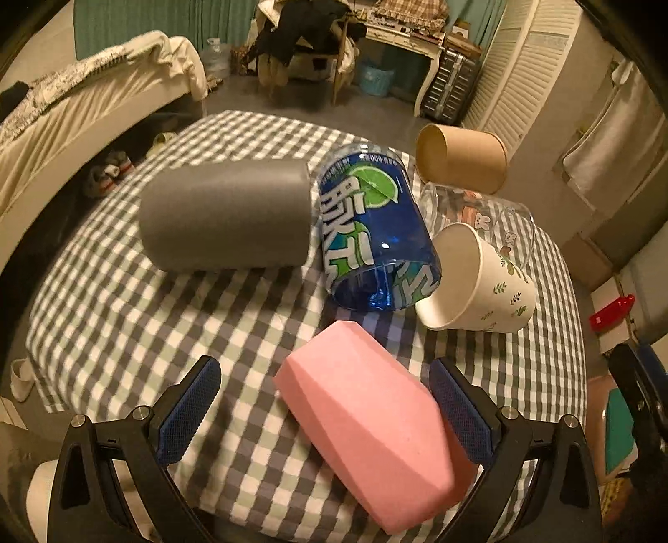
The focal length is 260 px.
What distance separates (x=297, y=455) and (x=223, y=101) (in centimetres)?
204.0

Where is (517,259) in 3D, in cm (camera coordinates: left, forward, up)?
(-15.6, 16.3, 2.1)

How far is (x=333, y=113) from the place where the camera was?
144.4 cm

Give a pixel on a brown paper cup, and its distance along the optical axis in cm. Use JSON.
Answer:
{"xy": [464, 157], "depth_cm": 20.9}

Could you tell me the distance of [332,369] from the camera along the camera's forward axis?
0.326 ft

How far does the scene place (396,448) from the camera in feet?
0.265

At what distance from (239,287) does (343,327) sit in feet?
0.286

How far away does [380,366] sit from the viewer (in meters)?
0.102

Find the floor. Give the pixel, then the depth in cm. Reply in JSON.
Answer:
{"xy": [390, 115], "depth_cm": 160.1}

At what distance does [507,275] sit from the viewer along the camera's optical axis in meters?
0.132

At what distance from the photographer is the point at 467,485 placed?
68 millimetres

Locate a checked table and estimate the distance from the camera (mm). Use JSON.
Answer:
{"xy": [125, 318], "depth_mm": 136}

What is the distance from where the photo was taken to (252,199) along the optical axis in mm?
123

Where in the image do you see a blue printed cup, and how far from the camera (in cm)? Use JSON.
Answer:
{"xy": [372, 226], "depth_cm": 12.5}

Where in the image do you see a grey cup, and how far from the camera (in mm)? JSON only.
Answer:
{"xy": [225, 217], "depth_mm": 123}

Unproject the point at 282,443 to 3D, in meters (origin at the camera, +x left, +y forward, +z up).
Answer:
(0.023, 0.121, -0.087)

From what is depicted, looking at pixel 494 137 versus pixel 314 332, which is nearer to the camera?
pixel 314 332

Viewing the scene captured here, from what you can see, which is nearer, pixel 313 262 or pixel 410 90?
pixel 313 262

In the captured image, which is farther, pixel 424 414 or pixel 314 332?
pixel 314 332

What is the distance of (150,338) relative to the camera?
13.4 centimetres

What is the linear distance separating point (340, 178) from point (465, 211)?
9.7 centimetres

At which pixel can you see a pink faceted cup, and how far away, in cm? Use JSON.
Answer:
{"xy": [372, 422], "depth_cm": 8.7}

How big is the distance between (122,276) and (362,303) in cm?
17.9
